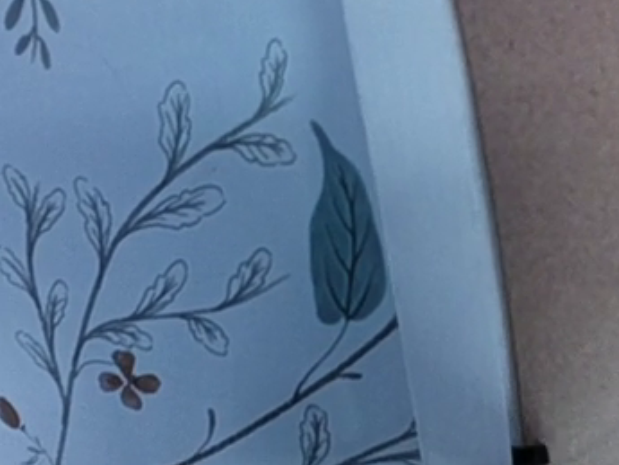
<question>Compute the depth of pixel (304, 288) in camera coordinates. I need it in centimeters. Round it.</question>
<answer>11 cm</answer>
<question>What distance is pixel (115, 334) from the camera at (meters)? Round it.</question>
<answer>0.11 m</answer>
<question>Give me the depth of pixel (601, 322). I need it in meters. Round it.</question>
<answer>0.10 m</answer>
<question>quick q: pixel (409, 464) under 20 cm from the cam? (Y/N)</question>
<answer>Y</answer>
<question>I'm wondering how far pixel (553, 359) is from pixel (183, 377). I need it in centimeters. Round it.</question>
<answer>7 cm</answer>
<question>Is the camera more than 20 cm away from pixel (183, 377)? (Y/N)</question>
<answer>N</answer>
